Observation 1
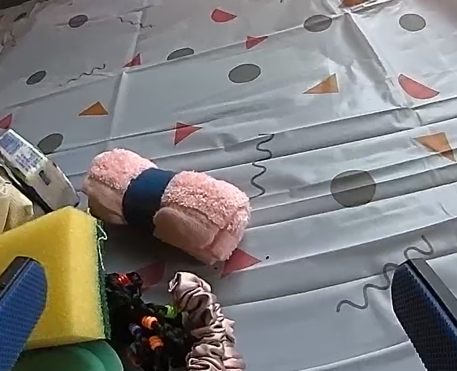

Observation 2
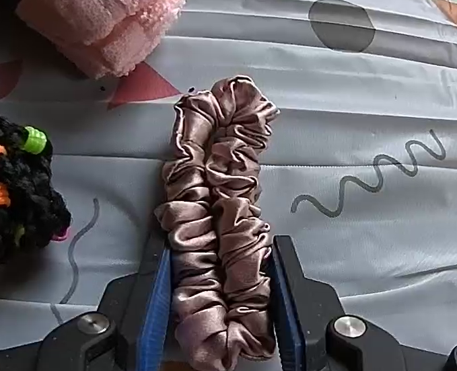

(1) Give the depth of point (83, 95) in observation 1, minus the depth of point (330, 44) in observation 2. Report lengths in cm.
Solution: 26.1 cm.
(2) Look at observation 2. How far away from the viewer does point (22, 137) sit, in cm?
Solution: 10.1 cm.
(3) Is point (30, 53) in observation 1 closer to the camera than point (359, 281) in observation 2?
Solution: No.
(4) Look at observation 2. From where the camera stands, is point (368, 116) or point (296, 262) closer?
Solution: Point (296, 262).
